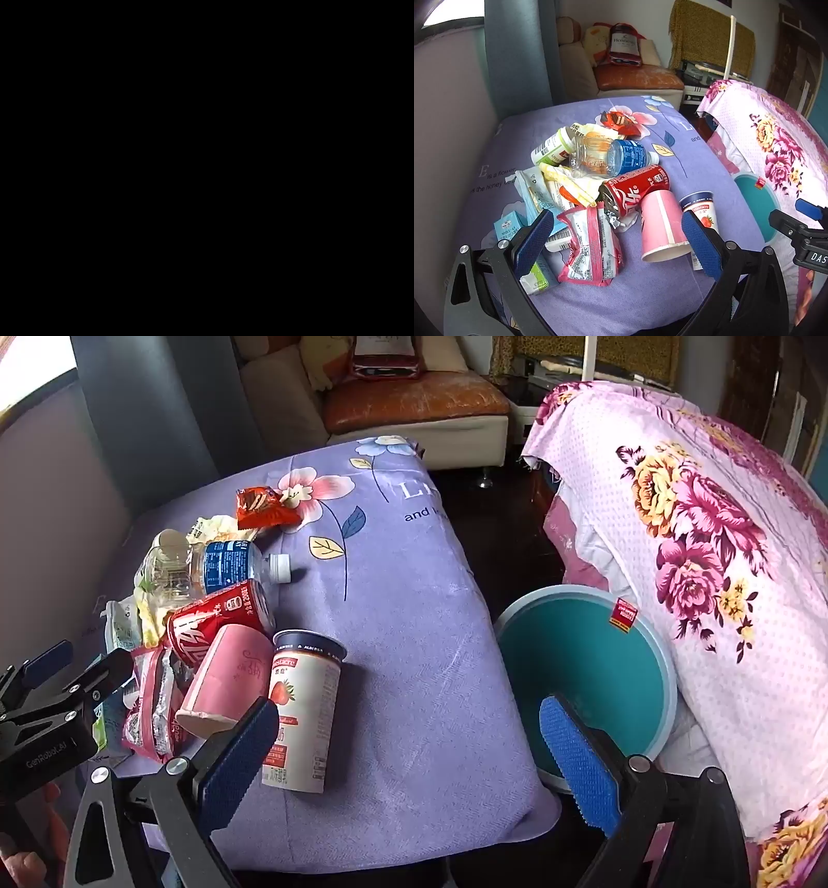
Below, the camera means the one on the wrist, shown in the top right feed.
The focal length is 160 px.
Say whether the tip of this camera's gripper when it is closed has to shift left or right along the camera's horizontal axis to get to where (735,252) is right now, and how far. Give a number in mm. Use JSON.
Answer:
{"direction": "right", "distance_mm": 61}

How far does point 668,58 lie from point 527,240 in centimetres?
183.3

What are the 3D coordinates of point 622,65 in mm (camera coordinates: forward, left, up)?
(1041, -44, 790)

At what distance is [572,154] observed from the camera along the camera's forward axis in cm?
25.6

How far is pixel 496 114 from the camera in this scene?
0.434 m

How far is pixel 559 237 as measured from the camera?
19.8cm

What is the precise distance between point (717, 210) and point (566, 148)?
0.292 metres

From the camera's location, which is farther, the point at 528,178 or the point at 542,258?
the point at 528,178

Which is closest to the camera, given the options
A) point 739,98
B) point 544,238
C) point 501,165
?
point 544,238

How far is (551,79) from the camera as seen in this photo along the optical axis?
27.93 inches

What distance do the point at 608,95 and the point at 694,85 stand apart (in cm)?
91.0

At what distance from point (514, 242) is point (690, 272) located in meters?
0.227

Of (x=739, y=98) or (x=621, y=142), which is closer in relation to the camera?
(x=621, y=142)

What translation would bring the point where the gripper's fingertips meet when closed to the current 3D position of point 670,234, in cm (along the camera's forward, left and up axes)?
(2.8, -6.0, -4.0)

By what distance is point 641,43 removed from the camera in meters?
1.123

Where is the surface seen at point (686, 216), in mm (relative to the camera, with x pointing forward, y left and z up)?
(104, -51, -35)

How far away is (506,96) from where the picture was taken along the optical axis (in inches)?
16.80

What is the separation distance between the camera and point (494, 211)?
234mm

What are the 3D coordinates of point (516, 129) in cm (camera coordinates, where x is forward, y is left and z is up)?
(40.3, 30.1, 11.7)

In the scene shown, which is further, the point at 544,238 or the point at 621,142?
the point at 621,142

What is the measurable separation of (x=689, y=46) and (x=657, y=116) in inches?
57.20

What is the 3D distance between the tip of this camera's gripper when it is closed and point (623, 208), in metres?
0.072

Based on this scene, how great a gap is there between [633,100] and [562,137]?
34.2 cm

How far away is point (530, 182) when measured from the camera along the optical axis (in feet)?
0.753

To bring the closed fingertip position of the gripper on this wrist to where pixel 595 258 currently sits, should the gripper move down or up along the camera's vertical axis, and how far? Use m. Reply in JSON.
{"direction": "down", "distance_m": 0.073}

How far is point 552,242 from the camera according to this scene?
0.192 m

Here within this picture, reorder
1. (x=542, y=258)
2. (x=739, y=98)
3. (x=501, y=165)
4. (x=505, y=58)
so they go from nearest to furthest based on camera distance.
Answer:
(x=542, y=258)
(x=501, y=165)
(x=505, y=58)
(x=739, y=98)
